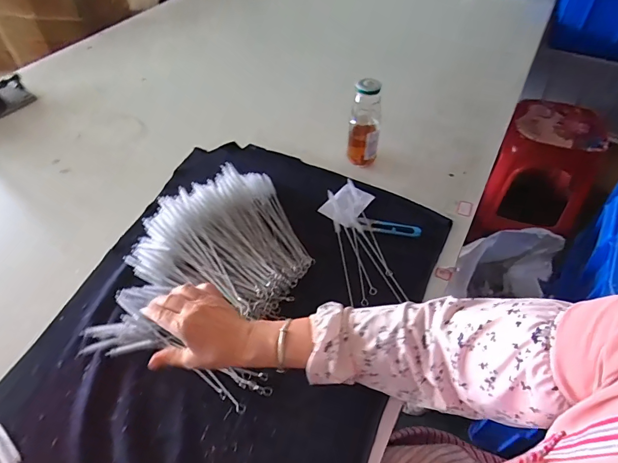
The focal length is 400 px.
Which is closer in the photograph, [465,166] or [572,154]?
[465,166]

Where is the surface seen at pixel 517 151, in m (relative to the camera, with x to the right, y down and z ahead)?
(0.613, -0.234, 1.141)

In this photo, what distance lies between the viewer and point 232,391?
0.485 metres

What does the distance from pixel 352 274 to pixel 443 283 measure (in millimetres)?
141

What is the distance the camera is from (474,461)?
0.461 m

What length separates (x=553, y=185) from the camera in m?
1.188

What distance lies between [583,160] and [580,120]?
16.1 centimetres

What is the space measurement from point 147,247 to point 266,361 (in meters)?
0.280

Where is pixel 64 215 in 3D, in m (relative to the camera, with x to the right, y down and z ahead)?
(-0.432, -0.028, 0.716)

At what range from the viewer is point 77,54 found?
115.5 cm

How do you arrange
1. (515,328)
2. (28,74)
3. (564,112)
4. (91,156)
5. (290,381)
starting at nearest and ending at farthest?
(515,328), (290,381), (91,156), (28,74), (564,112)

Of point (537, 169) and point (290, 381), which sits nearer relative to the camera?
point (290, 381)

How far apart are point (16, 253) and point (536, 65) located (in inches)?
52.49

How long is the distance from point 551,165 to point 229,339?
1.126 metres

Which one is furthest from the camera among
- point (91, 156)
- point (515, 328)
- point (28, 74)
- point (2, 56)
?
point (2, 56)

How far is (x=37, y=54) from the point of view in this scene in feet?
4.874

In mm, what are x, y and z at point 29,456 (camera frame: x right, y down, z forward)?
(-308, 249, 448)

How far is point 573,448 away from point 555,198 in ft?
3.812

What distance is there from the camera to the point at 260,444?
448 millimetres

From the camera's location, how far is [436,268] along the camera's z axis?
60.5cm

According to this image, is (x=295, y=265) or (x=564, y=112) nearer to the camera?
(x=295, y=265)

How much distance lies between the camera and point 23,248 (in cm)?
67.1

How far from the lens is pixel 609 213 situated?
636mm
